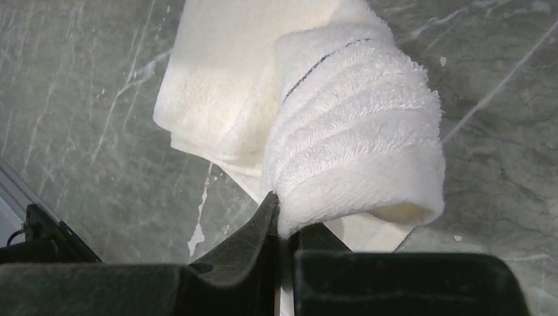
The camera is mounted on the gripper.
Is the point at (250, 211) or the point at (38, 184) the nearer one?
point at (250, 211)
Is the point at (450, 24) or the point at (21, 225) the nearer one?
point at (450, 24)
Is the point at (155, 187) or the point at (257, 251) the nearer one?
point at (257, 251)
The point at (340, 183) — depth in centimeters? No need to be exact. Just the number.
12
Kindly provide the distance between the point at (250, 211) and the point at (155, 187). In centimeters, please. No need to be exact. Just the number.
13
